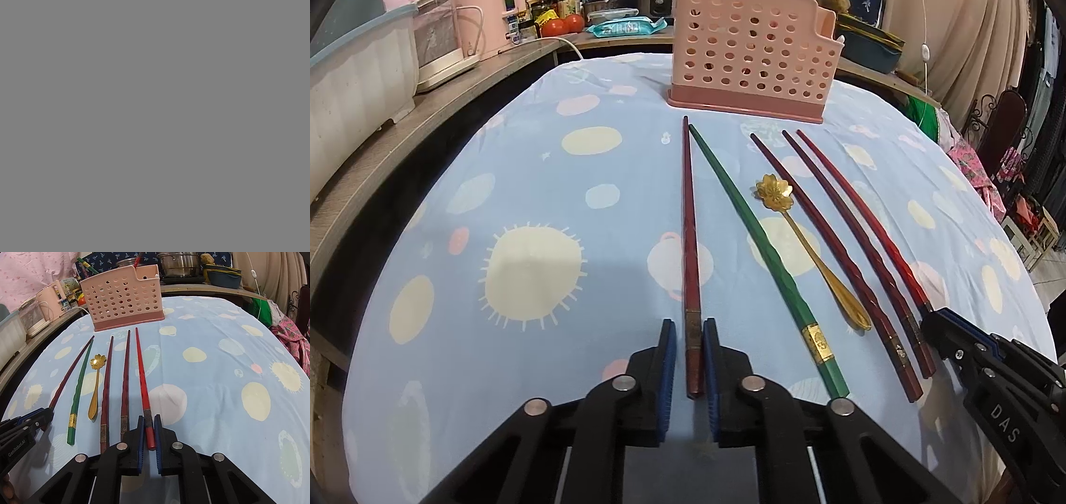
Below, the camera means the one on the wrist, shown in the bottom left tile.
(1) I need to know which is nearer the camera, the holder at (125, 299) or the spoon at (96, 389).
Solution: The spoon.
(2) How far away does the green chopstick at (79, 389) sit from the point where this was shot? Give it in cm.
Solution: About 17.1 cm.
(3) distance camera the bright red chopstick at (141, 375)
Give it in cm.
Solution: About 16.7 cm.
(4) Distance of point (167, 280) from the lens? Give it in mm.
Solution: About 699 mm.
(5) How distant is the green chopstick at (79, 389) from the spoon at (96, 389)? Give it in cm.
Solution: About 3.0 cm.
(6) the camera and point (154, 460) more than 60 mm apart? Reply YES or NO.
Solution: YES.
